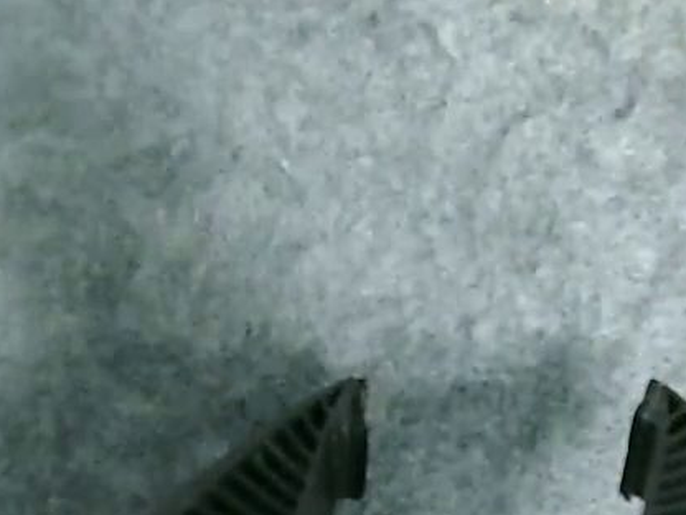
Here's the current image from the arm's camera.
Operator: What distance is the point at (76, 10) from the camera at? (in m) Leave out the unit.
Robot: 0.165
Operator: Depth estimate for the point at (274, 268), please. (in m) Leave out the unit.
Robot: 0.147
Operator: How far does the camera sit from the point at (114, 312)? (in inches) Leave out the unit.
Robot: 5.9
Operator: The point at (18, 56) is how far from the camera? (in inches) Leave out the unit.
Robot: 6.5
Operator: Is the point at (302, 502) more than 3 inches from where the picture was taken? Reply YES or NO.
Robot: YES
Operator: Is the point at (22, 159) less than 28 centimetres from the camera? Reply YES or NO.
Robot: YES
